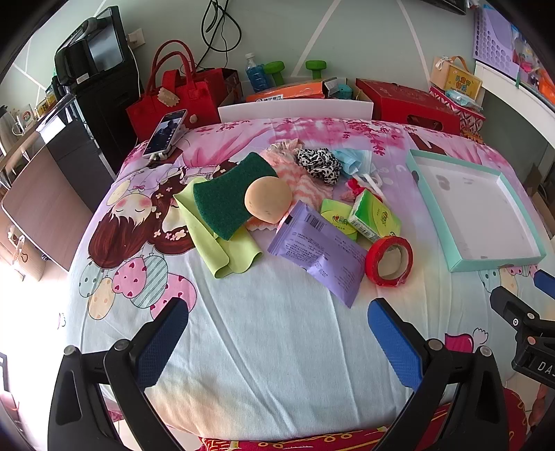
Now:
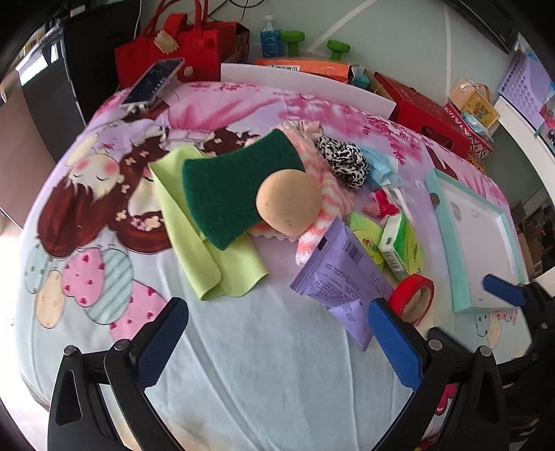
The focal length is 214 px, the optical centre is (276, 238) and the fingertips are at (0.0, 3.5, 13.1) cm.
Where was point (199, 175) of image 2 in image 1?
[204, 192]
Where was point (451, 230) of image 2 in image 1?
[431, 199]
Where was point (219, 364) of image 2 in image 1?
[229, 324]
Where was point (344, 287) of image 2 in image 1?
[308, 246]
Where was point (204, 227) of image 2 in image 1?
[213, 226]
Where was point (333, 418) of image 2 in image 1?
[326, 370]
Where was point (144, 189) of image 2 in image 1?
[173, 213]
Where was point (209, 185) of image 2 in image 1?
[212, 198]
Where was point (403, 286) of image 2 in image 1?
[374, 246]
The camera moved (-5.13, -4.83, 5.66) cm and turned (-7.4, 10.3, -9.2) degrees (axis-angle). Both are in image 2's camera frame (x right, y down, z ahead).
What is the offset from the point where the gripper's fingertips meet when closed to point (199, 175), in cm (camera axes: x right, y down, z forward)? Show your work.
Same point in image 1: (204, 192)
Lens distortion: small
Corrected for the turn = (204, 192) rotated by (7.4, -10.3, 9.2) degrees = (166, 141)
Shift in y = 141 − 175 = -34 px
Pixels from centre = 141 − 238 = -97 px
Depth = (focal length × move down − pixels from centre × move ahead) / shift = (214 × (-4.83) − (-97) × 5.66) / (-34) = (-1033.62 − (-549.02)) / (-34) = -484.6 / (-34) = 14.3 cm
Right of the camera ≈ -5.6 cm
Down from the camera ≈ -4.6 cm
From the fingertips = (right, down, depth) − fingertips = (-5.6, -4.6, 14.3) − (0.0, 3.5, 13.1) = (-5.6, -8.1, 1.2) cm
Between the fingers? no
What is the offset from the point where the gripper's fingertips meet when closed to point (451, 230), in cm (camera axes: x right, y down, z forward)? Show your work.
Same point in image 1: (431, 199)
Lens distortion: too large to triangulate
Depth ≈ 21.9 cm
Right of the camera ≈ 23.8 cm
Down from the camera ≈ -1.1 cm
From the fingertips = (right, down, depth) − fingertips = (23.8, -1.1, 21.9) − (0.0, 3.5, 13.1) = (23.8, -4.6, 8.8) cm
Between the fingers? no
